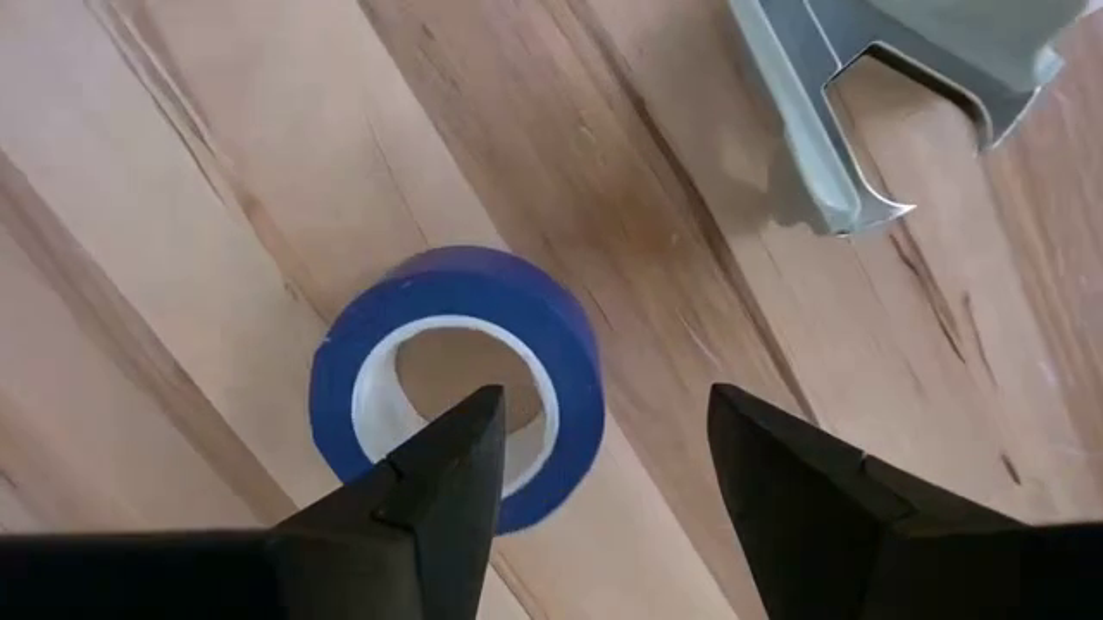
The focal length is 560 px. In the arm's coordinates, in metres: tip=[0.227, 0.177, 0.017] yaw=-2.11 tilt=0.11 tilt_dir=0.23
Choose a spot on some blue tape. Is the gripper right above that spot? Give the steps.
Blue tape: pixel (578, 372)
Where the gripper would land: (616, 351)
Gap right in the picture ~ -0.008 m
Gap up in the picture ~ 0.007 m (measured in the arm's xy plane; from this camera angle, the point appears below the landing spot)
Picture right, in the arm's axes = (cos(yaw), sin(yaw)) = (cos(-2.11), sin(-2.11)) = (-0.513, -0.858)
Picture up, in the arm's axes = (-sin(yaw), cos(yaw)) = (0.858, -0.513)
Move = gap right * picture right + gap up * picture up = -0.008 * (-0.513, -0.858) + 0.007 * (0.858, -0.513) = (0.010, 0.003) m
New position = tip + move = (0.227, 0.177) + (0.010, 0.003) = (0.237, 0.180) m
Distance to move = sqrt(0.010**2 + 0.003**2) = 0.010 m
Lined up (within 0.02 m)? 0.010 < 0.02, so yes
